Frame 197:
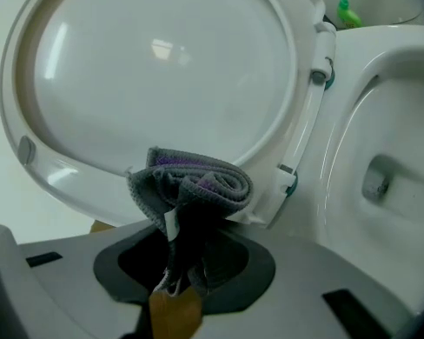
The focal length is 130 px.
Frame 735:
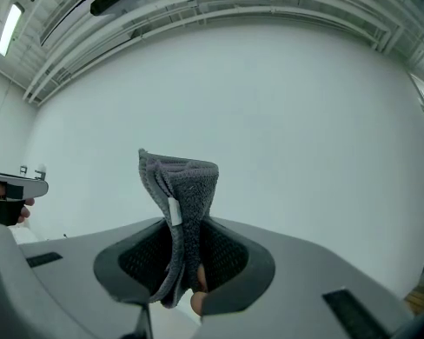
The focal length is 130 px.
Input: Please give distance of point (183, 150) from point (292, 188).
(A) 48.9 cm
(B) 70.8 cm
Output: (A)
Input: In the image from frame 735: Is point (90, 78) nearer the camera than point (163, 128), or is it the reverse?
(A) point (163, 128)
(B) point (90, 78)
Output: (A)
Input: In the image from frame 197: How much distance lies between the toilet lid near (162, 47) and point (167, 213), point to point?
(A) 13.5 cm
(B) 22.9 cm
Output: (A)
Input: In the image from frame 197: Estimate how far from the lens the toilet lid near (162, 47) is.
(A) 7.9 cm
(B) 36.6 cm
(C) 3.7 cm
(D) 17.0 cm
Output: (A)
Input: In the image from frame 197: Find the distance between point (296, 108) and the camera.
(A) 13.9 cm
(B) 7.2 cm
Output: (A)
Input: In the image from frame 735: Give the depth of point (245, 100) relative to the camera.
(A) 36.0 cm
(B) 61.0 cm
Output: (B)
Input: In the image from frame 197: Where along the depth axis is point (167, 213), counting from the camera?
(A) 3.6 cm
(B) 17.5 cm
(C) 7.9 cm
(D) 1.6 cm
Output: (C)
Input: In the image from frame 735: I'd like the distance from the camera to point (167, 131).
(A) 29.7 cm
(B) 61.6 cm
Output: (B)
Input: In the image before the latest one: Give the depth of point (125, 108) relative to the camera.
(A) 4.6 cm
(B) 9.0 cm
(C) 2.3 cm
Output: (B)
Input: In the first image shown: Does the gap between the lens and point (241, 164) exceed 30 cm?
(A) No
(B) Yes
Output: (A)
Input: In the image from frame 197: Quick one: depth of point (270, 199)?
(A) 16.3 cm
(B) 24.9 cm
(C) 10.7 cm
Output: (A)
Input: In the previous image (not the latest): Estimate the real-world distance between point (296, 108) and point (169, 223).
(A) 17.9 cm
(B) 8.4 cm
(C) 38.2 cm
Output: (A)
